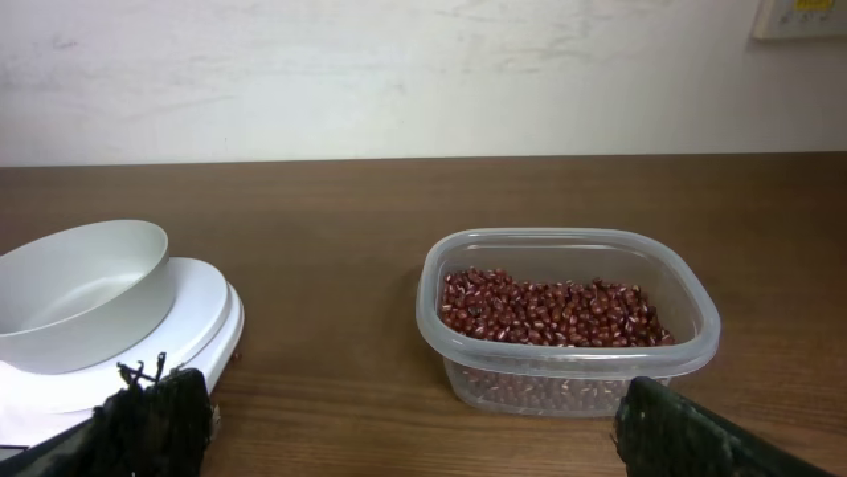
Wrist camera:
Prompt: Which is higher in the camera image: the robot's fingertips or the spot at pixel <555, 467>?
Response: The robot's fingertips are higher in the camera image.

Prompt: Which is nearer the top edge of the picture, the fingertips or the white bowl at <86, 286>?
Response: The white bowl at <86, 286> is nearer the top of the picture than the fingertips.

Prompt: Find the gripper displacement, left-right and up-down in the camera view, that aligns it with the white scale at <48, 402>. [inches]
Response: In its own frame, the gripper should go toward the white scale by 8.5 inches to the left and 4.7 inches down.

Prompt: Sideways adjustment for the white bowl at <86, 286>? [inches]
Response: To line the gripper up with the white bowl at <86, 286>, it needs to move 10.0 inches to the left.

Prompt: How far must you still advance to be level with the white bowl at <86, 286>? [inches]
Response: Along the gripper's pointing direction, the white bowl at <86, 286> lies ahead of the fingertips by 8.0 inches.

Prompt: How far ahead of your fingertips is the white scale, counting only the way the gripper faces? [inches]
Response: The forward distance from the fingertips along the gripper's pointing direction to the white scale is 4.4 inches.

